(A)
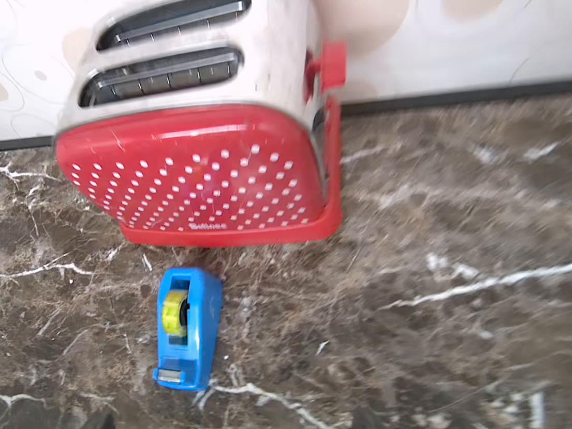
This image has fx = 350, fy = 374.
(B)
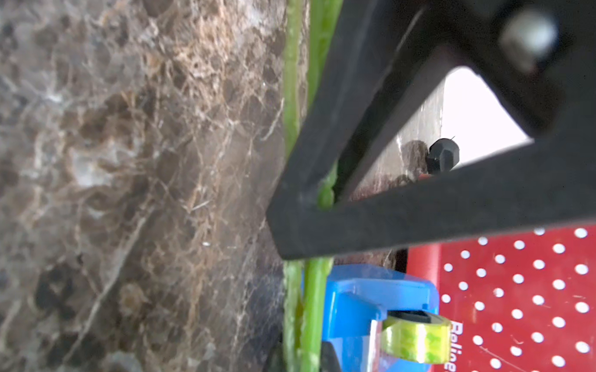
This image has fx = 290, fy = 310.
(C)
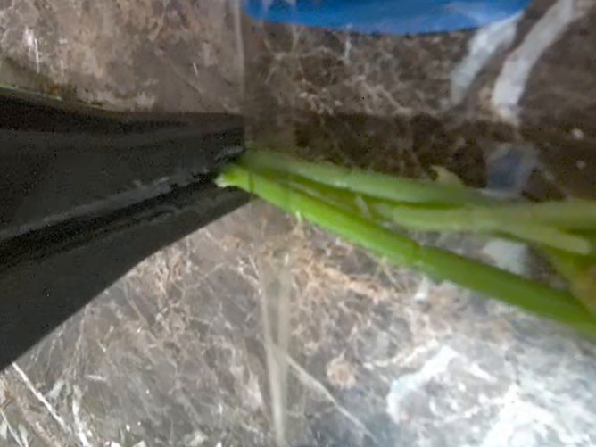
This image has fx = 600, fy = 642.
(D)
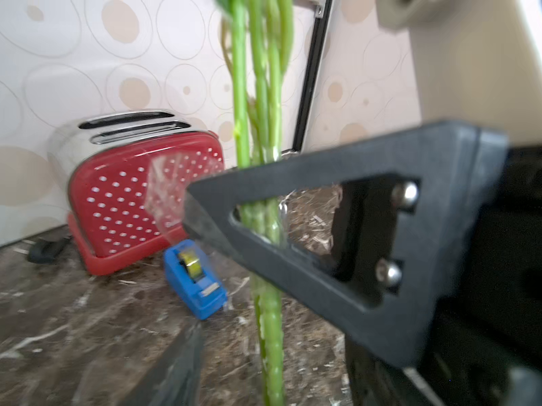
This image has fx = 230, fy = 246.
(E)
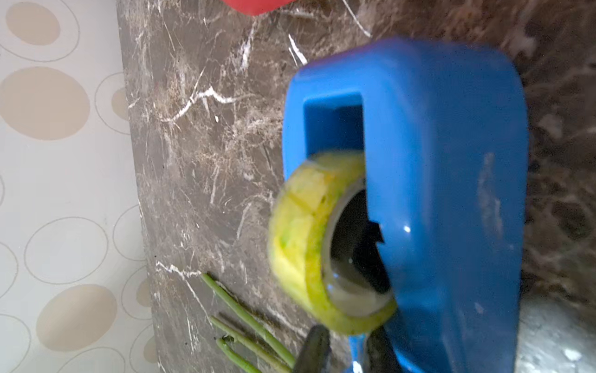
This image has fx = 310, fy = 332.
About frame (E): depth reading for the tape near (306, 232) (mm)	73
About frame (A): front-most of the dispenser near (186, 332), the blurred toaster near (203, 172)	blurred toaster
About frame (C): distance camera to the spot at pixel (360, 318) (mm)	141
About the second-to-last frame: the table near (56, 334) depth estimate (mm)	313
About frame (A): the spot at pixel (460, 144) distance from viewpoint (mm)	421
